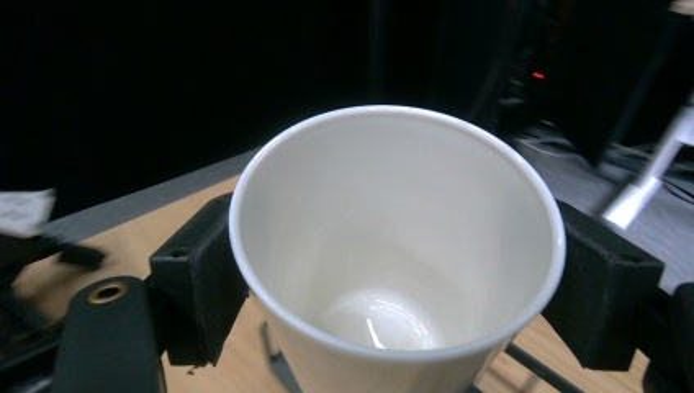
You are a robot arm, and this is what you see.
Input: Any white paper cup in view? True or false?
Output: true
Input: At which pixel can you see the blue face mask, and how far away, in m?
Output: No blue face mask in view, so I can't say.
